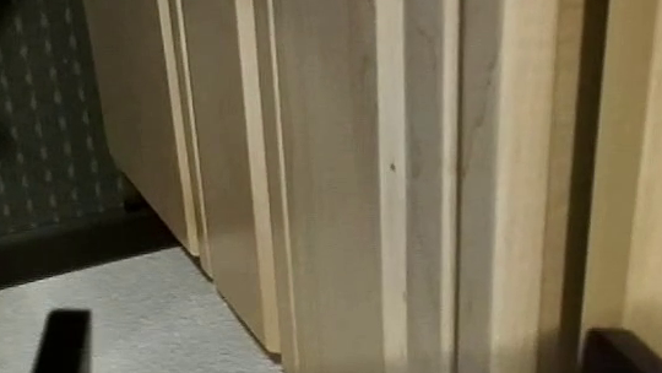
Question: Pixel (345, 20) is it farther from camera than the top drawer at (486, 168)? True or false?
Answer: true

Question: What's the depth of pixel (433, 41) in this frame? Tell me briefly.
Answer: Pixel (433, 41) sits about 29 cm away.

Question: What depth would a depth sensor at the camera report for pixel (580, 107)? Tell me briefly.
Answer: 28 cm or so.

